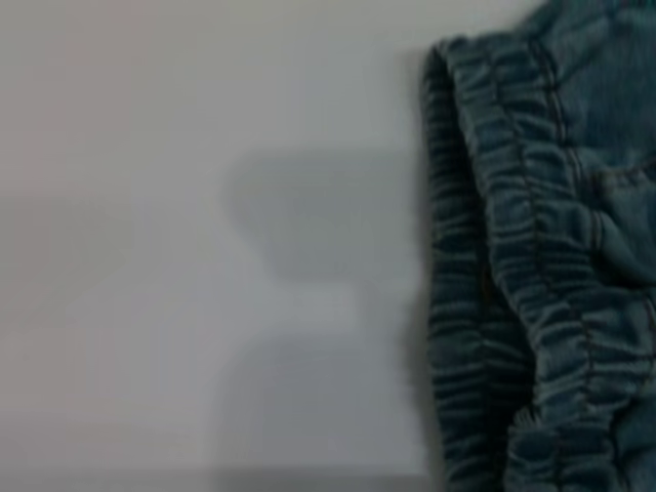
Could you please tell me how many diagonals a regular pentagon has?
A regular pentagon has five diagonals.
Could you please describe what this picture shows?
A blue denim garment with a gathered elastic waistband lies at the right side of a plain, pale surface with soft shadows on it.
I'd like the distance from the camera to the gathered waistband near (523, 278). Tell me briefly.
Looks like 9 in.
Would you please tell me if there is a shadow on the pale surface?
Yes, there is.
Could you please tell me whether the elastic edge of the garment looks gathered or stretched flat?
Gathered
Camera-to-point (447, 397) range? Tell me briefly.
Close to 9 in.
